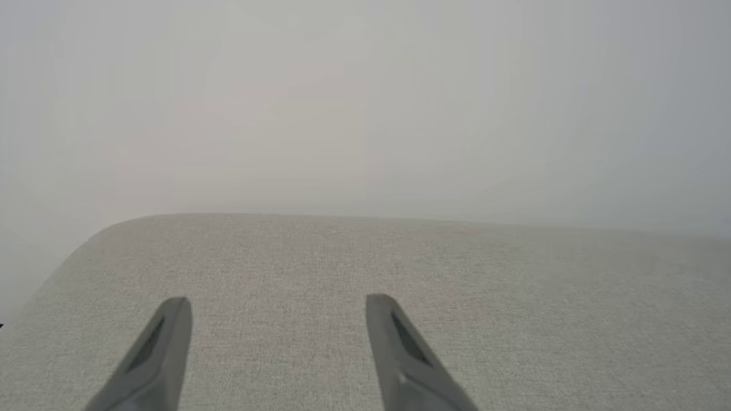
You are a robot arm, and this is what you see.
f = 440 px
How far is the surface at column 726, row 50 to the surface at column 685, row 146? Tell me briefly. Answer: It comes to 100 mm.
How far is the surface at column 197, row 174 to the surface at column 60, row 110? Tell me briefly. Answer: It comes to 179 mm.
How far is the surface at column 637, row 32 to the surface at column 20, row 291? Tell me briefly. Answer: It comes to 847 mm.
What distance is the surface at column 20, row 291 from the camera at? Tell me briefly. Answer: 565 mm, roughly.
